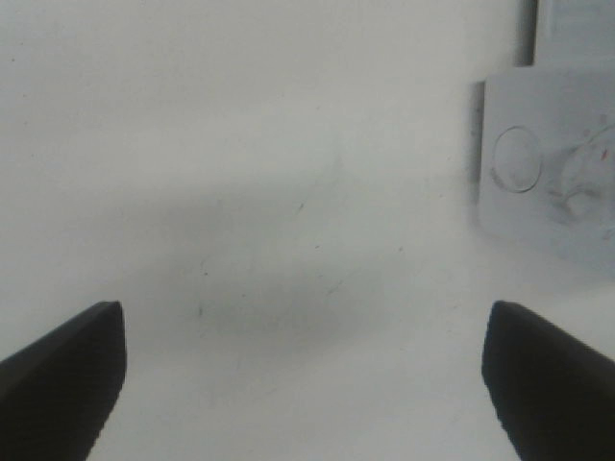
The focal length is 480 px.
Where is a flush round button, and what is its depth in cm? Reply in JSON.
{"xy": [517, 158], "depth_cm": 27.0}
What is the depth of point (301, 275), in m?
0.290
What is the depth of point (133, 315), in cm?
26.0
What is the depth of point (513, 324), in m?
0.107
